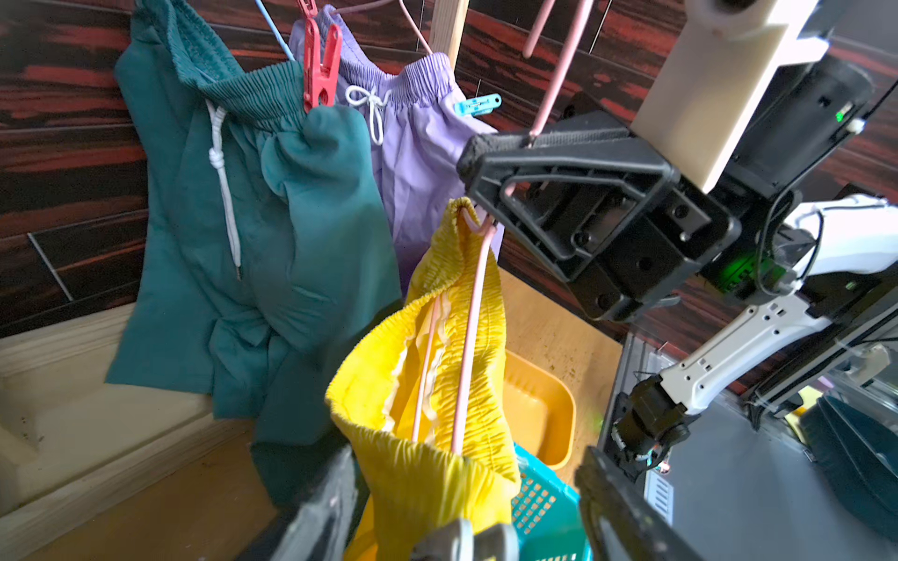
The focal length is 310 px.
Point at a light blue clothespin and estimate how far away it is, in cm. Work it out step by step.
Pixel: (478, 106)
Endpoints: (455, 110), (501, 101)
Apparent size = √((501 − 455)² + (110 − 101)²) = 47 px
Real size ≈ 5.4 cm
Distance from the camera = focal length × real size / apparent size = 310 × 5.4 / 47 = 35.6 cm
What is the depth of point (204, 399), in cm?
42.9
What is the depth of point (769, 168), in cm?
17.1
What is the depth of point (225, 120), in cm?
29.0
